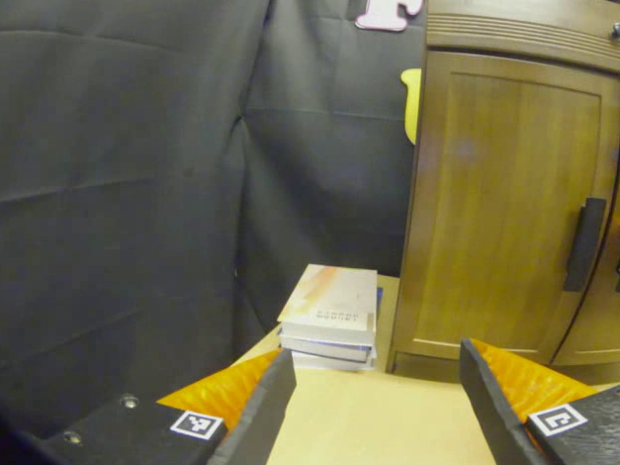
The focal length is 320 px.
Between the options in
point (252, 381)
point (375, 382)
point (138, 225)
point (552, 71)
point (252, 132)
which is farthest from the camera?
point (252, 132)

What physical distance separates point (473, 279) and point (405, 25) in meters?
0.873

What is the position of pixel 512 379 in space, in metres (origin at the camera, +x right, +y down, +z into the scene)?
(0.074, 0.069, 0.093)

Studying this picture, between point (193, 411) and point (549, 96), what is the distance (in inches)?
16.67

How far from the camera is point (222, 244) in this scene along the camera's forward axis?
106.7 centimetres

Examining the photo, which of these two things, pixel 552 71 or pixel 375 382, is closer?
pixel 552 71

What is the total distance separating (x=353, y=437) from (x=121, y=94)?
0.871 m

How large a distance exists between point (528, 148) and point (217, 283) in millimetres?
1020

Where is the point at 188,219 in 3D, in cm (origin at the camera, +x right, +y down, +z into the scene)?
(-36.6, -3.6, 90.0)

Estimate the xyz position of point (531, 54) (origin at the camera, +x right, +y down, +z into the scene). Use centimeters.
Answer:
(24.5, -22.8, 23.9)

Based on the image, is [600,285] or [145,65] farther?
[145,65]

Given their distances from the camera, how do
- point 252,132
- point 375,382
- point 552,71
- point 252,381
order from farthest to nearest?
1. point 252,132
2. point 375,382
3. point 552,71
4. point 252,381

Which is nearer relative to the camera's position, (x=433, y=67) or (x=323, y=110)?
(x=433, y=67)

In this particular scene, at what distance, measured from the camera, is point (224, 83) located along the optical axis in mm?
868

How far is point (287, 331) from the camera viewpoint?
529 millimetres

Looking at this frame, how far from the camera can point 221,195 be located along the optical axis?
1.006 meters

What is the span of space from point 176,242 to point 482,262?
31.28 inches

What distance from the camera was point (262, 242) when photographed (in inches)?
45.54

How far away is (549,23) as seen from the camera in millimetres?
211

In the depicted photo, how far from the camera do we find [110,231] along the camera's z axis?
0.657 metres

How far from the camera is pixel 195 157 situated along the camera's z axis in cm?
86.3

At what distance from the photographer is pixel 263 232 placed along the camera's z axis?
1.138m

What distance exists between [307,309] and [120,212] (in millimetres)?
515
